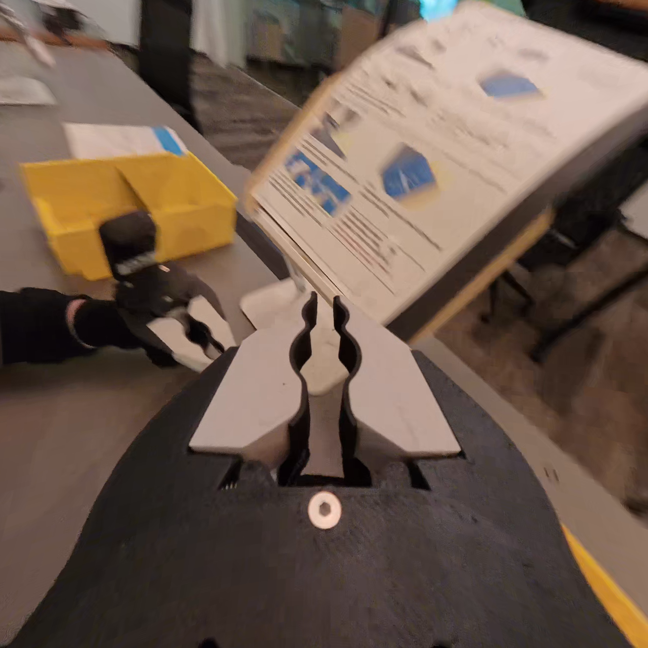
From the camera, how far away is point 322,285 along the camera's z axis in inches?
12.18

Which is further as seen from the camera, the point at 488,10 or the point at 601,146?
the point at 488,10

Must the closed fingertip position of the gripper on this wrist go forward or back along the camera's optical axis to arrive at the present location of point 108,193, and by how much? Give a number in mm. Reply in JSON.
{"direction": "forward", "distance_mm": 401}

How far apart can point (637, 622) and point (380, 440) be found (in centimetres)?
38.9

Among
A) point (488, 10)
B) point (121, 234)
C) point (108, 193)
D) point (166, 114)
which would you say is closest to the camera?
point (121, 234)

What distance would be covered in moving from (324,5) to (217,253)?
5584 mm

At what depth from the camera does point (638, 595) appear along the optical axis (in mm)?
336

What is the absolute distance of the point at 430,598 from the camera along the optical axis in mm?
40

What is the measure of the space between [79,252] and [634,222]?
4658 millimetres

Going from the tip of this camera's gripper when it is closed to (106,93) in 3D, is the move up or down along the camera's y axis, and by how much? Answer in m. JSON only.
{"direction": "up", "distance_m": 0.831}

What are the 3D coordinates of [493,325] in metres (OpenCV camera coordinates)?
(1.045, 0.011, 1.672)

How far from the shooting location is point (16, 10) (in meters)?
1.241

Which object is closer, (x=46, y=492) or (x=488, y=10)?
(x=46, y=492)

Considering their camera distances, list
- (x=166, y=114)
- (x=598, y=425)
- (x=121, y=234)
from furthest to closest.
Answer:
(x=598, y=425), (x=166, y=114), (x=121, y=234)

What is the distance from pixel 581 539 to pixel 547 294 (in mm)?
2155

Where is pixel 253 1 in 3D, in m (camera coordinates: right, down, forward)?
(-0.986, -4.524, 3.810)

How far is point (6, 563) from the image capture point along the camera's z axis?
0.253 metres

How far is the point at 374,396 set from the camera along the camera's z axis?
7.7 cm

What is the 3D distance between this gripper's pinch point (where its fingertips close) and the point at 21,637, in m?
0.136

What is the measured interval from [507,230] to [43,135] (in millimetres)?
1135

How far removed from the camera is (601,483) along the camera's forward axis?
1.172m

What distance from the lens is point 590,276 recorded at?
2298 millimetres

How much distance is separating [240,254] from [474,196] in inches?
17.70

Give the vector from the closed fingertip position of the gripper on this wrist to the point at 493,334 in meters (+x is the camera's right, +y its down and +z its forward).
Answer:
(1.011, 0.080, 1.468)

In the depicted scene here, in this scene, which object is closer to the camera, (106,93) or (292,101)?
(106,93)

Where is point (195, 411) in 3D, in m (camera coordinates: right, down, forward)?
(-0.034, 0.023, 0.073)

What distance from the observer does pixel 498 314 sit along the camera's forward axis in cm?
174.8
